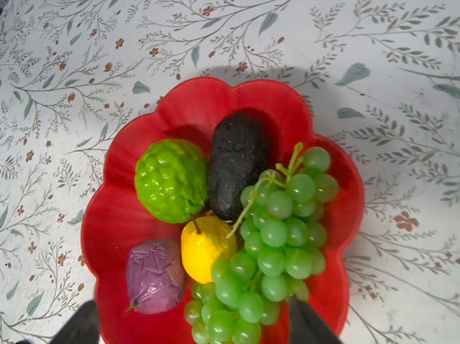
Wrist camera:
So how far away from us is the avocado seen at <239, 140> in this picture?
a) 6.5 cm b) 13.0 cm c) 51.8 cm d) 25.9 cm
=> d) 25.9 cm
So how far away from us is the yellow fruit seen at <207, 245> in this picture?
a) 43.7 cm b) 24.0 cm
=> b) 24.0 cm
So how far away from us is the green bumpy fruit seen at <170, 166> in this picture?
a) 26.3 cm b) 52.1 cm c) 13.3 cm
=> a) 26.3 cm
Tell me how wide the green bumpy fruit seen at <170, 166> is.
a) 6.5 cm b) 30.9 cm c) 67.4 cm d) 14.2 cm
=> a) 6.5 cm
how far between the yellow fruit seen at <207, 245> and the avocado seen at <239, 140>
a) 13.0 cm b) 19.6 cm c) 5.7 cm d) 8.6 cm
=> d) 8.6 cm
